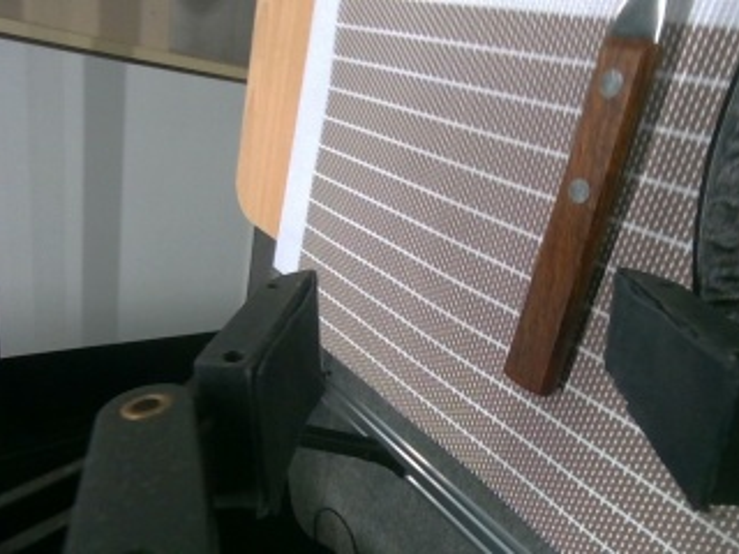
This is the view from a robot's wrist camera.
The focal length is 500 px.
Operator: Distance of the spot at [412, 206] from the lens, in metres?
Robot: The spot at [412, 206] sits about 0.192 m away.
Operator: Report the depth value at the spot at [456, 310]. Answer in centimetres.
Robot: Estimated at 18.0 cm.
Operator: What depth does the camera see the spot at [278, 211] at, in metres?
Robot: 0.306 m.
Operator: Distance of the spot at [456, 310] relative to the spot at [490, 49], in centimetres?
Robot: I'd say 8.9 cm.
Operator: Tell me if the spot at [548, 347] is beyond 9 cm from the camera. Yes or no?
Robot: yes
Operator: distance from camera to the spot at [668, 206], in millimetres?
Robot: Roughly 121 mm from the viewpoint.
